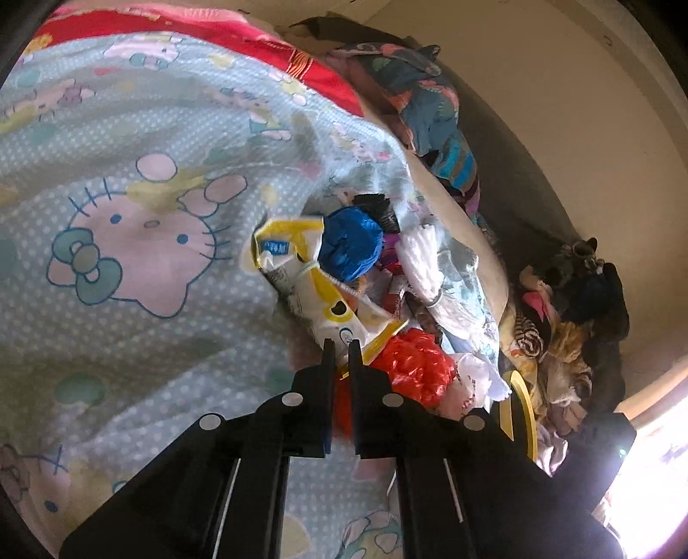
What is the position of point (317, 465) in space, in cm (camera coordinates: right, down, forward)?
(-1.3, 9.6, 11.4)

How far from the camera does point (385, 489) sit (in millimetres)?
130

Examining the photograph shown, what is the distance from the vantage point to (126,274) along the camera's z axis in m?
0.098

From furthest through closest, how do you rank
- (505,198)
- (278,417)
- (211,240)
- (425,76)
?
(505,198), (425,76), (211,240), (278,417)

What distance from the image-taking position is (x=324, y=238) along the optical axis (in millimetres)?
199

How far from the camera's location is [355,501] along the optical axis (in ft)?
0.377

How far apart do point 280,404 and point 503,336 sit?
4.018 feet

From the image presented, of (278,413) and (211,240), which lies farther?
(211,240)

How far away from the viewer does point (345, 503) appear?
0.364ft

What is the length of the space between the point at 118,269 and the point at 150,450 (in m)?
0.086

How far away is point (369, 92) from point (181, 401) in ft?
4.598

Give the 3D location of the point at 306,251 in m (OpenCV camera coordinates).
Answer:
(-0.021, -0.019, 0.159)

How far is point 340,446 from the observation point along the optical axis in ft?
0.415

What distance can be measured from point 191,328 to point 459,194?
1.238 metres

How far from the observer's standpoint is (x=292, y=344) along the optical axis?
151mm

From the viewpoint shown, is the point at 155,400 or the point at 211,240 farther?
the point at 211,240

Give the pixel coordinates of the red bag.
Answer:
(413, 366)

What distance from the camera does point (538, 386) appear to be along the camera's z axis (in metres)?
0.935
